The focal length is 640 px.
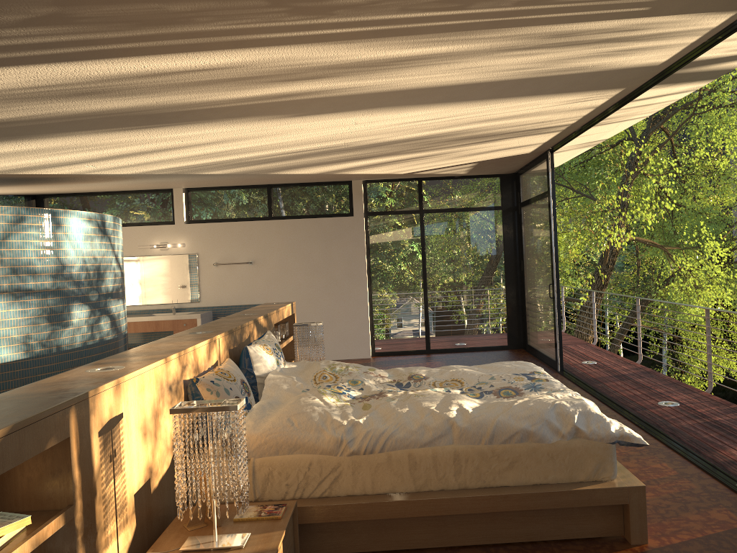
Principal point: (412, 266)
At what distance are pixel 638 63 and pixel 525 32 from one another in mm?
1339

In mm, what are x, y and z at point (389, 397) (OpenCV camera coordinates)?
(-127, 687, 3340)

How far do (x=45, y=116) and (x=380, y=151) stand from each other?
8.93ft

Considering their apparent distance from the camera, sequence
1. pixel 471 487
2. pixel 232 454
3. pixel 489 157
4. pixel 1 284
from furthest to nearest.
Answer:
pixel 489 157, pixel 1 284, pixel 471 487, pixel 232 454

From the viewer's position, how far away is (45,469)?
1924 mm

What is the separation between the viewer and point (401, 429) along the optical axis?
3.02 metres

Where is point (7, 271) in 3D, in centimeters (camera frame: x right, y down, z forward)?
(-212, 3, 332)

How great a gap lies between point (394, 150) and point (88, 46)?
3208 mm

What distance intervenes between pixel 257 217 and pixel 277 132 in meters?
5.45

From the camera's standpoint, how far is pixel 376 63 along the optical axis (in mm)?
2706

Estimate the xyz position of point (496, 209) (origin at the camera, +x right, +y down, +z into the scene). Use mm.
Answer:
(1177, -806, 8989)

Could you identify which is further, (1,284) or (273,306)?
(273,306)

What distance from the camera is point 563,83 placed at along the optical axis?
3.86m

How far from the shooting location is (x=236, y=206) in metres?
8.85

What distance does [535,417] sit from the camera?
303 cm

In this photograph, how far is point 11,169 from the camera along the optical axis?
3.21m

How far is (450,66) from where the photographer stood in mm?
2995

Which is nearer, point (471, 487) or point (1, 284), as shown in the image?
point (471, 487)

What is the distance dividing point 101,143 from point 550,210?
16.6 ft

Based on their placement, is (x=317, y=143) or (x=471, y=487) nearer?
(x=471, y=487)

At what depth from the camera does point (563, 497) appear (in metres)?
2.89

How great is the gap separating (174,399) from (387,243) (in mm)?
6215

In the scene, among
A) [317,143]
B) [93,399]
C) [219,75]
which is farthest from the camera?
[317,143]
